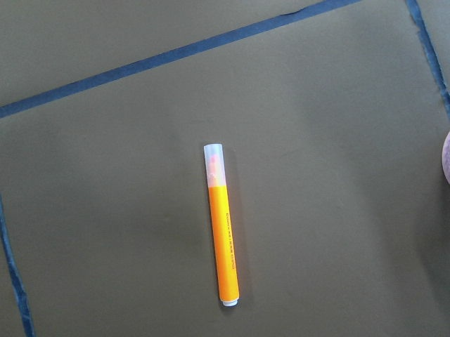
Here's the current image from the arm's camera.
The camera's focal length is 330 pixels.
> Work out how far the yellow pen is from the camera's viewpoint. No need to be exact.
Maybe 27 cm.
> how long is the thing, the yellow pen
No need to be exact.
About 14 cm, I think.
